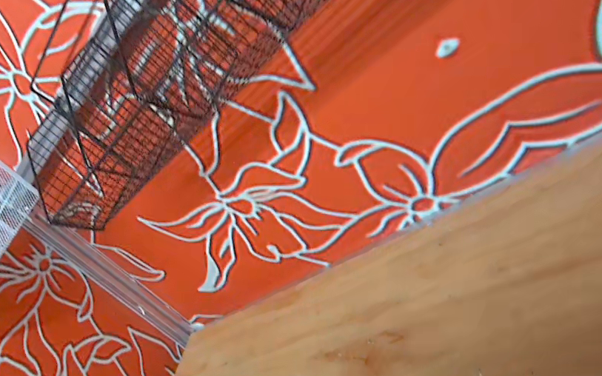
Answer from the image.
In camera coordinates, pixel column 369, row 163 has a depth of sixty-one centimetres.
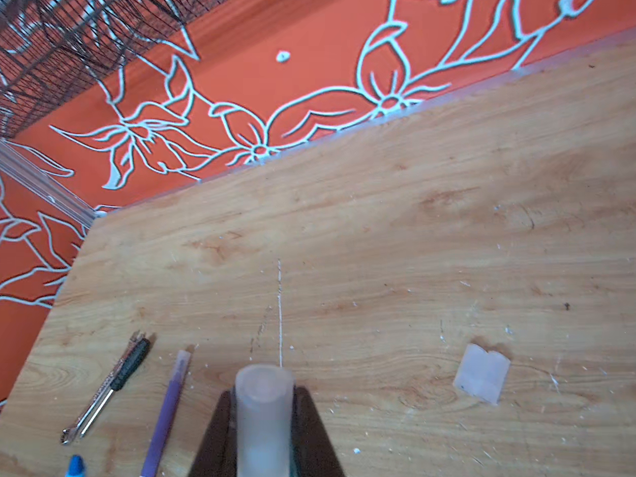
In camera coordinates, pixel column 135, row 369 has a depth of forty-seven centimetres.
